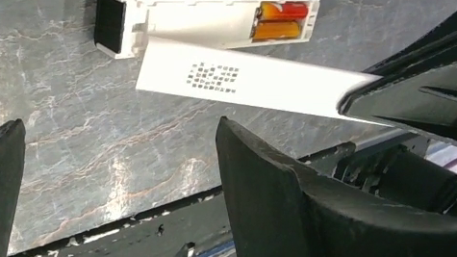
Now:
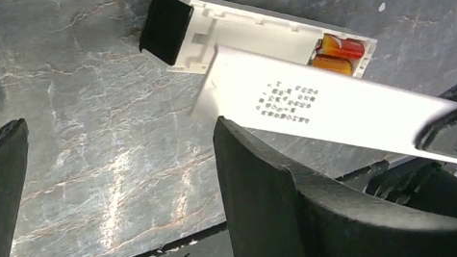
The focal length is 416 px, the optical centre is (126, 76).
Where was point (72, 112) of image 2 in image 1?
[40, 75]
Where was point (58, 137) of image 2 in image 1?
[28, 98]
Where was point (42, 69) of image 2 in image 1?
[11, 34]
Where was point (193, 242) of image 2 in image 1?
[166, 212]
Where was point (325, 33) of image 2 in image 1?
[262, 1]
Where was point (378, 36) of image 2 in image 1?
[324, 16]
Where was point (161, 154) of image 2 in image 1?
[125, 120]
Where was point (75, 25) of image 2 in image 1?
out of view
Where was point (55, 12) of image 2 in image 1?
out of view
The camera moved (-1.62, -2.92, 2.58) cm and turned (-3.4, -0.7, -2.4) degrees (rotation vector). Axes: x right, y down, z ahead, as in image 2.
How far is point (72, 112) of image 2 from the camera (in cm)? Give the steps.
In image 1: (40, 75)
Lens distortion: small
Corrected for the turn = (40, 75) rotated by (3.4, 0.7, 2.4) degrees = (46, 47)
Shift in y = 47 - 112 = -65 px
Pixels from centre = 47 - 76 = -29 px
Depth = (focal length * move down - pixels from centre * move ahead) / shift = (416 * (-2.92) - (-29) * 2.58) / (-65) = (-1214.72 - (-74.82)) / (-65) = -1139.9 / (-65) = 17.5 cm
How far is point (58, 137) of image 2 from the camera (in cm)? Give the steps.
In image 1: (28, 98)
Lens distortion: small
Corrected for the turn = (28, 98) rotated by (3.4, 0.7, 2.4) degrees = (33, 69)
Shift in y = 69 - 137 = -68 px
Pixels from centre = 69 - 76 = -7 px
Depth = (focal length * move down - pixels from centre * move ahead) / shift = (416 * (-2.92) - (-7) * 2.58) / (-68) = (-1214.72 - (-18.06)) / (-68) = -1196.66 / (-68) = 17.6 cm
